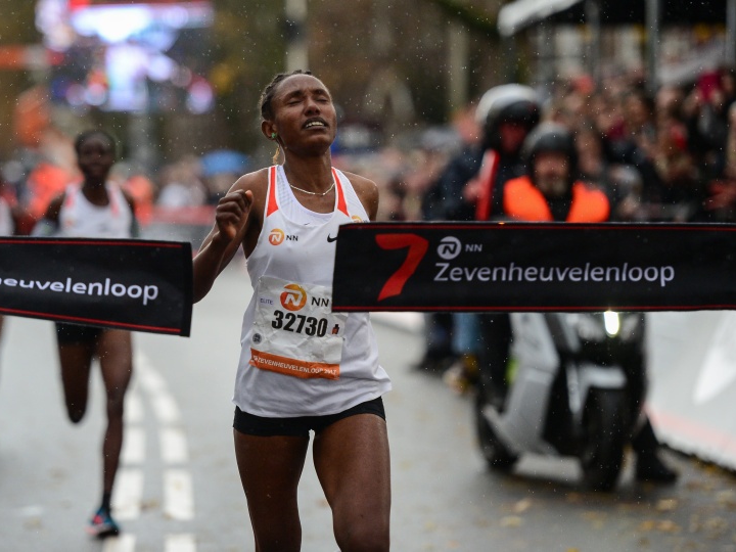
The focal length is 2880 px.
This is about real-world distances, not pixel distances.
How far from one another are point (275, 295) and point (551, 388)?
269 inches

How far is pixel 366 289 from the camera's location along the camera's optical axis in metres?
9.27

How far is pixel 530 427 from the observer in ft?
52.4

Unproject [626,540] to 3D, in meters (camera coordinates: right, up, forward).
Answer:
(1.21, -1.24, 13.49)

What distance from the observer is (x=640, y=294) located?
1031 centimetres

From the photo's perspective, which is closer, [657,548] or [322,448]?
[322,448]

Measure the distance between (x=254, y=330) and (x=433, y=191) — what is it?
18164 mm

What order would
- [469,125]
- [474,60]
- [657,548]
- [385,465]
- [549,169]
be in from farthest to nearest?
[474,60] → [469,125] → [549,169] → [657,548] → [385,465]

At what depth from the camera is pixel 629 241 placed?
10.3 meters

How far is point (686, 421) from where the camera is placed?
724 inches

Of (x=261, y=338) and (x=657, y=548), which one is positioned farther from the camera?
(x=657, y=548)

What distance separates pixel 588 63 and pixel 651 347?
1541 centimetres

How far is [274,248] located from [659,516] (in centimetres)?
598

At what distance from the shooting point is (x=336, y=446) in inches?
351

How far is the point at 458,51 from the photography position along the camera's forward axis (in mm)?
68042

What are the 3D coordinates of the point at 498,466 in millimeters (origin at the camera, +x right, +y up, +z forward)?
(786, -1149, 17358)

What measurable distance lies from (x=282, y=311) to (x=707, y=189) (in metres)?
12.6

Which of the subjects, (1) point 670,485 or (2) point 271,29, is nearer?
(1) point 670,485

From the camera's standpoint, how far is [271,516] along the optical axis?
9.02m

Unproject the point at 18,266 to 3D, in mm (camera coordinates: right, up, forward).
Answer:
(-1247, 35, 10263)

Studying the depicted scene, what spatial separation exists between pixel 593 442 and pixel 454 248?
563cm

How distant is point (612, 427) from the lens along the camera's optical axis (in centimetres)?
1521

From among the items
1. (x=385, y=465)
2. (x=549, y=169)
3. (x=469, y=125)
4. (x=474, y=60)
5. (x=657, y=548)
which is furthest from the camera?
(x=474, y=60)
